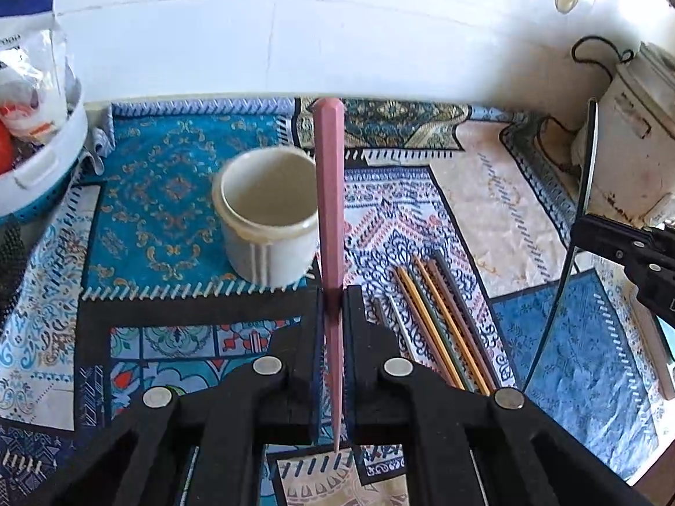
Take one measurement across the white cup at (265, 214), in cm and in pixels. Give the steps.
Real size ≈ 12.0 cm
Edge pixels: (260, 149), (271, 287)
Size in pixels = √((271 - 260)² + (287 - 149)²) = 138 px
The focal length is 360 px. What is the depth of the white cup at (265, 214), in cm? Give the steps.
Distance = focal length × real size / size in pixels = 360 × 12.0 / 138 = 31.3 cm
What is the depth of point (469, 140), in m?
0.520
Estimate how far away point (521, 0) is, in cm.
36.3
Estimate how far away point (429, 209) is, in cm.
41.3
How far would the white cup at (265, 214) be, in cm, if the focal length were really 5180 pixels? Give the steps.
Distance = focal length × real size / size in pixels = 5180 × 12.0 / 138 = 450.4 cm
